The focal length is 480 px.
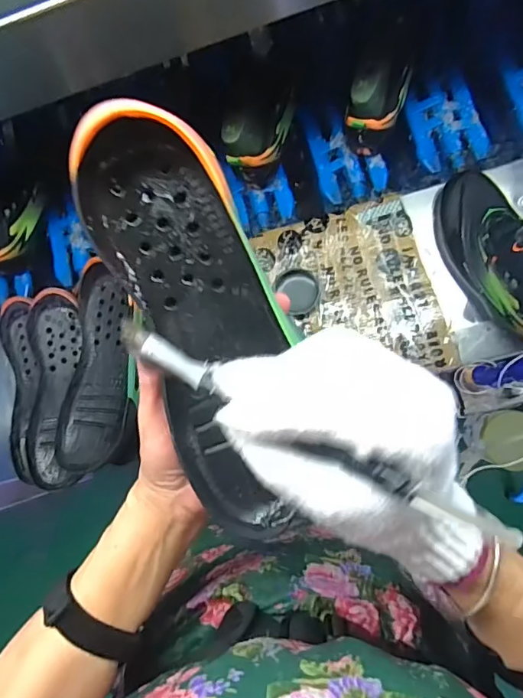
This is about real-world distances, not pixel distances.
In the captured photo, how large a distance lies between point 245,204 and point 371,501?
57.1 cm

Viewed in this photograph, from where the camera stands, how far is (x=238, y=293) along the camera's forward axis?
288 mm

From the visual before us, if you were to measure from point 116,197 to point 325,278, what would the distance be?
407 millimetres

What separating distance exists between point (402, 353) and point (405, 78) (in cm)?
34.6

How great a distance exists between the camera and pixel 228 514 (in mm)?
322

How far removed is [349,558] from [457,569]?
186 millimetres

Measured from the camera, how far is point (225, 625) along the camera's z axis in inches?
14.47

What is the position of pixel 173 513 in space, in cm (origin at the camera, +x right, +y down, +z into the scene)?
(-6.0, 11.2, 33.1)

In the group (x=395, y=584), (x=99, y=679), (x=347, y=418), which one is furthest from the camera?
(x=395, y=584)

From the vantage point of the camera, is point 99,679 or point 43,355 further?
point 43,355

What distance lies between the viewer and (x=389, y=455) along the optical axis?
20.2 cm

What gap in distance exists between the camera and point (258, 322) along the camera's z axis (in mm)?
295

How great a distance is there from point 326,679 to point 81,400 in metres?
0.446

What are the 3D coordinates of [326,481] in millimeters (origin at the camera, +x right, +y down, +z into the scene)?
(30, 60, 221)

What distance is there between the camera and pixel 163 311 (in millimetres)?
288

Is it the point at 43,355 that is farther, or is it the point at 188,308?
the point at 43,355

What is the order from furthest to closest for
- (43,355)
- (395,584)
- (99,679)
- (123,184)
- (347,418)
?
(43,355) > (395,584) > (99,679) > (123,184) > (347,418)

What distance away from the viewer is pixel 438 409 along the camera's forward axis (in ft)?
0.712

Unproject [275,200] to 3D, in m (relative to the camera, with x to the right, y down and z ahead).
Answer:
(0.020, -0.213, 0.697)

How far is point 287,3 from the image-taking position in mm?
762

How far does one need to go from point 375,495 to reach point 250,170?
53.2 cm

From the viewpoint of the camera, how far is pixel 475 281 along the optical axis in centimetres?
58.3

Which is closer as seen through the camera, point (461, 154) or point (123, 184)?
point (123, 184)
